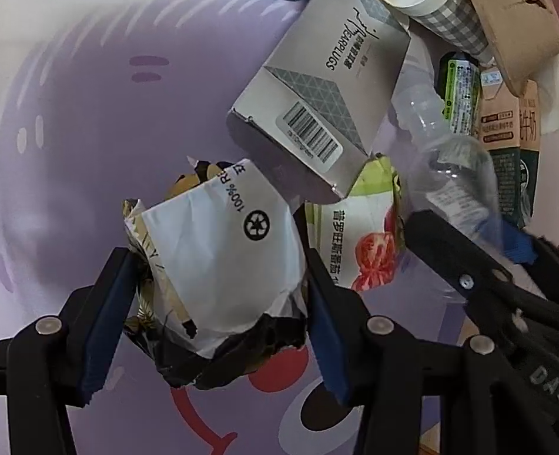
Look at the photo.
The point at (367, 208) appears at a camera distance of 6.1 inches.
A string stretched from the point at (126, 351) to the point at (250, 263) would measure 3.1 inches.
From the look of it, the point at (126, 351) is 5.3 inches from the camera.
Of the point at (250, 263) and the point at (264, 414), nearest the camera position is the point at (250, 263).
The photo places the point at (62, 362) at a depth of 2.6 inches.
The point at (87, 201) has a depth from the camera of 4.8 inches.
From the look of it, the point at (78, 381) is 2.5 inches from the camera.
